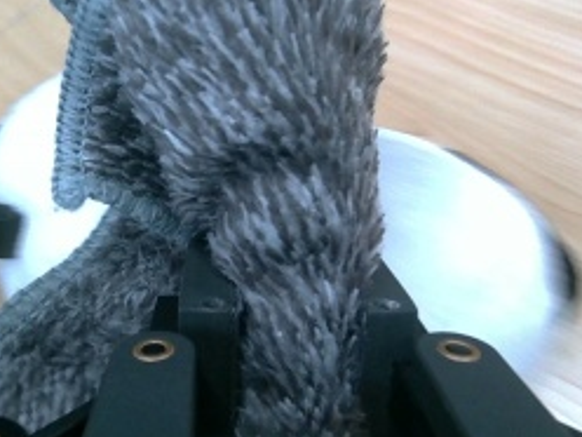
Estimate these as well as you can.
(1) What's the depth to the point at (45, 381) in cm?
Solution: 10.1 centimeters.
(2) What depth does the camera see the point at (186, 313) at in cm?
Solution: 7.5 centimeters.
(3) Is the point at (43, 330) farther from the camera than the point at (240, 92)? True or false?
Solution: True.
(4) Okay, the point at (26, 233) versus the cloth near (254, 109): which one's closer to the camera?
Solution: The cloth near (254, 109).
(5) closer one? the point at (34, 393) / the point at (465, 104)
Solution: The point at (34, 393).
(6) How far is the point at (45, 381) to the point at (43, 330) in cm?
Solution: 1.5 centimeters.
